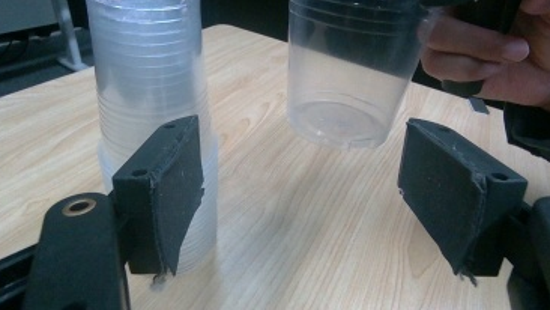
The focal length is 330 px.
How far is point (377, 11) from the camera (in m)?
0.12
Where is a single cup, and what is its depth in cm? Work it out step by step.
Location: (347, 62)
Endpoints: (290, 46), (419, 48)
Apparent size = sqrt((419 - 290)**2 + (48 - 46)**2) = 129 px
Actual size ~ 5.1 cm
Distance = focal length * actual size / apparent size = 330 * 5.1 / 129 = 13.0 cm
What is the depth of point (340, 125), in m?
0.14
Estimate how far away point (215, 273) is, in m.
0.23
